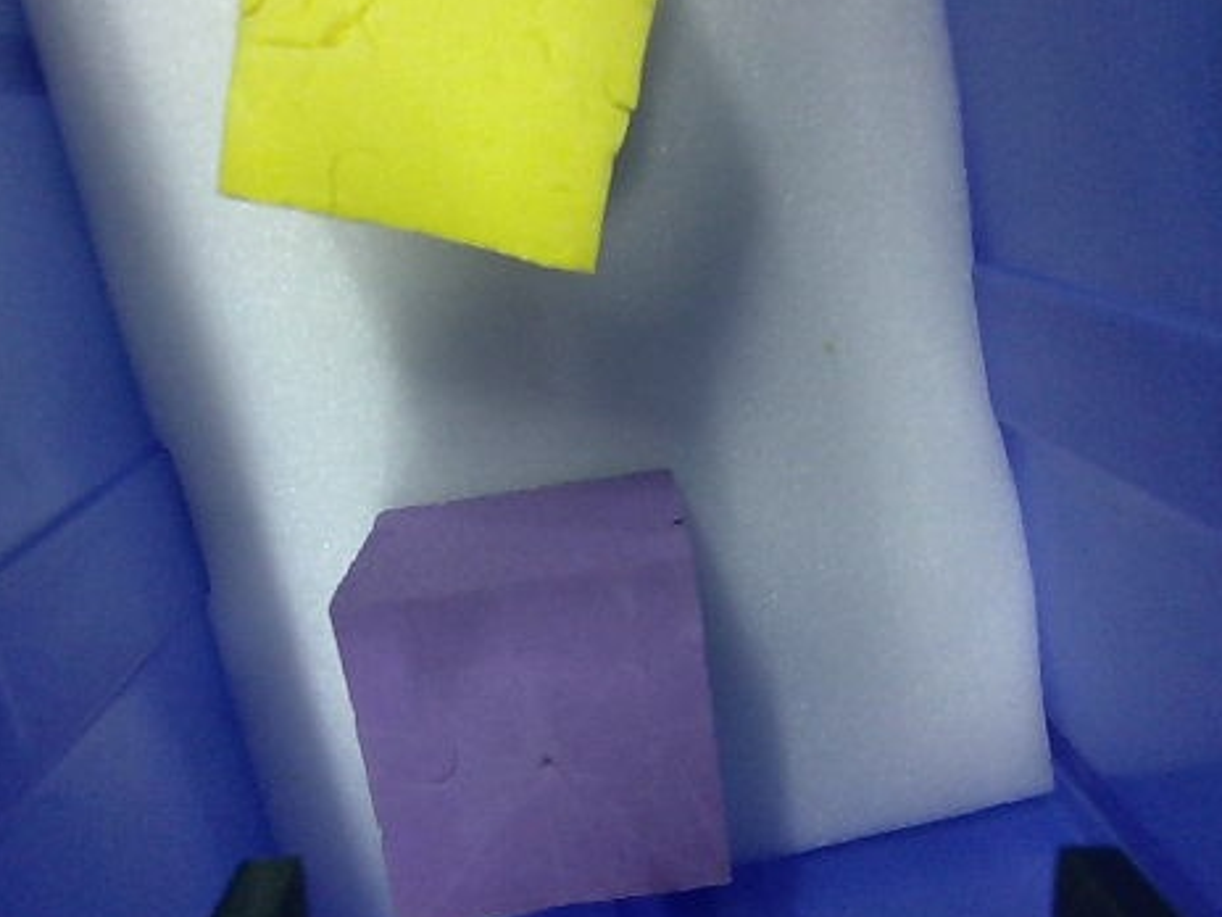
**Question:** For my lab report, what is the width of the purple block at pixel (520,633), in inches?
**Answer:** 2.2 inches wide.

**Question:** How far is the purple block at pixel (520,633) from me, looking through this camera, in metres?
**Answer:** 0.195 metres, roughly.

